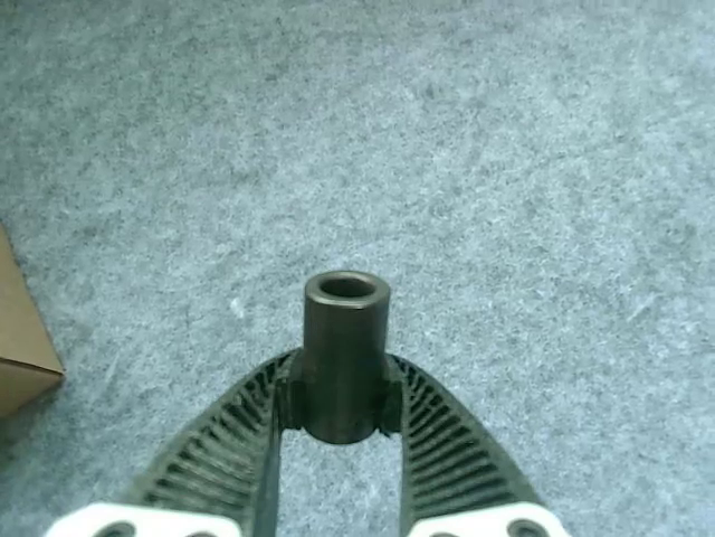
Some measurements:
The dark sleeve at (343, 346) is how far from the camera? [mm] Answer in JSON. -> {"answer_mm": 101}
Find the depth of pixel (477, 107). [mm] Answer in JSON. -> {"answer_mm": 228}
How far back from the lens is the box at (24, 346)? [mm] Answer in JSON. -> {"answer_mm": 185}
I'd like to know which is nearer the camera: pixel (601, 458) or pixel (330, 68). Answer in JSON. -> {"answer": "pixel (601, 458)"}
